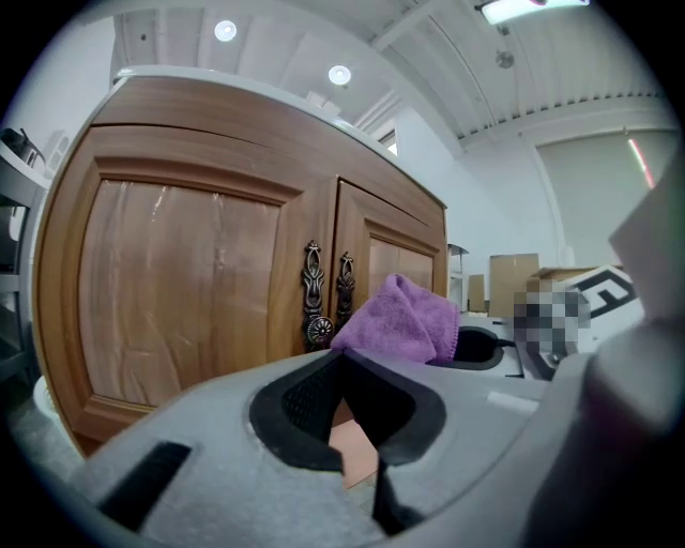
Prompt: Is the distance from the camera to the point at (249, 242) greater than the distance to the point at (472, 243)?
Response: No.

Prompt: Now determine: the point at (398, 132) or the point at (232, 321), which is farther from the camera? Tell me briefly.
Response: The more distant is the point at (398, 132).

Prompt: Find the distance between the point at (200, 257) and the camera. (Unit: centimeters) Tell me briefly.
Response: It's 10 centimetres away.

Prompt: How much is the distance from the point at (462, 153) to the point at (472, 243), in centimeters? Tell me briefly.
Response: roughly 152 centimetres

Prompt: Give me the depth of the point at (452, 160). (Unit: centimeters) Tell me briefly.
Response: I'd say 206 centimetres.

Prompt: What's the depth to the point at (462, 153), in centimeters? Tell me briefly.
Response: Roughly 190 centimetres from the viewpoint.

